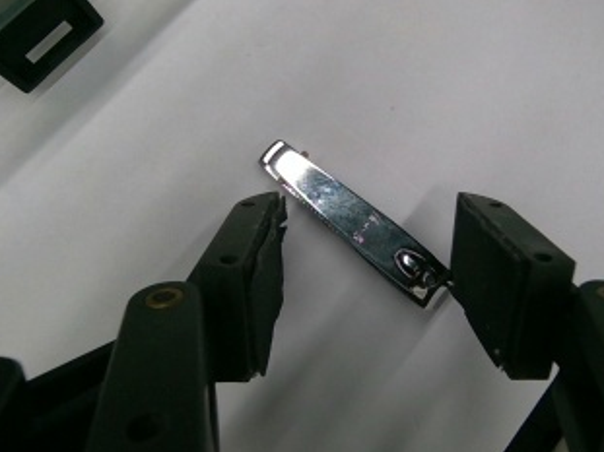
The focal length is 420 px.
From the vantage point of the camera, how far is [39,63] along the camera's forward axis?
0.358 feet

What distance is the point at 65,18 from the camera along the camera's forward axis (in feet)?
0.347

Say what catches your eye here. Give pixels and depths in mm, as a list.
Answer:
- shiny metal nail clipper [348,220]: 105 mm

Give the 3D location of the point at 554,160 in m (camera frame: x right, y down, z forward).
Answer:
(0.073, -0.019, 0.115)

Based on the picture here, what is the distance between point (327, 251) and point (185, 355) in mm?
61

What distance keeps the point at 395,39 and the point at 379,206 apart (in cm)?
4.9

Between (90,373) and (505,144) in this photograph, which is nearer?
(90,373)

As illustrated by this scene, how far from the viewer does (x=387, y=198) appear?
0.113 m

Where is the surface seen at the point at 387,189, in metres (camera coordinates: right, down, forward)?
(0.023, -0.010, 0.113)

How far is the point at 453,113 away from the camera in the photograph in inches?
4.59

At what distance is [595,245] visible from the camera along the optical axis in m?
0.111

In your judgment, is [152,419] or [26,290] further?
[26,290]

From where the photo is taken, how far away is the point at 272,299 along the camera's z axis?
8.7 cm

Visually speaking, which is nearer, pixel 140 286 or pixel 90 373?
pixel 90 373

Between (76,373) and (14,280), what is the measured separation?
0.193 feet

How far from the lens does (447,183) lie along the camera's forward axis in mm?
114

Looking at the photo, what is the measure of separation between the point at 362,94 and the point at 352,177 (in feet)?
0.080

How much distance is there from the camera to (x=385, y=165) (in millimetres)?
114
